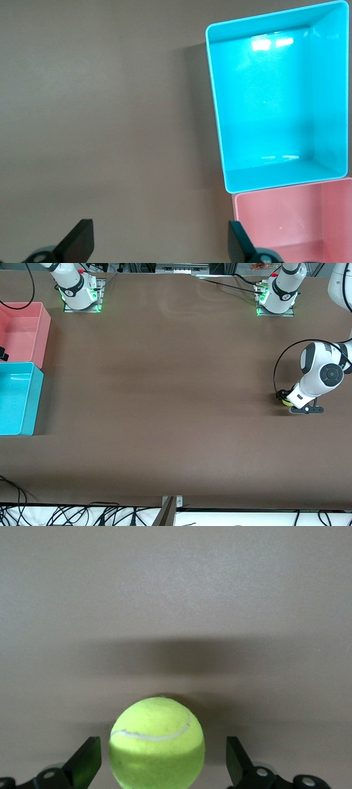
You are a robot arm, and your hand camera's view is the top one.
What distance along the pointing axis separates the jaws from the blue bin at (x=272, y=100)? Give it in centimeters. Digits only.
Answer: 36.4
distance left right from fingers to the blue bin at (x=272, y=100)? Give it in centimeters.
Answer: 22.6 right
